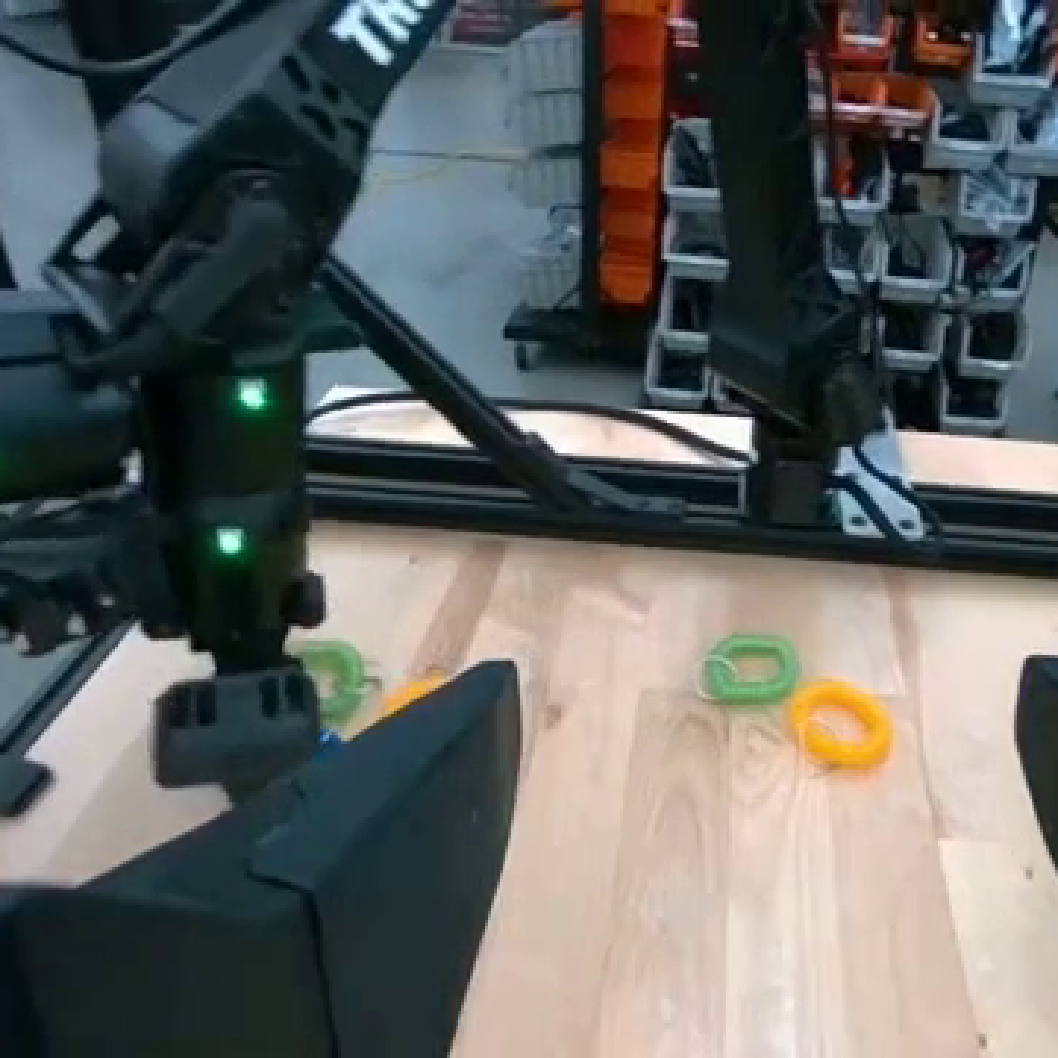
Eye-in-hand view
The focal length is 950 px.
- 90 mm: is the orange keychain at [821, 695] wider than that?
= no
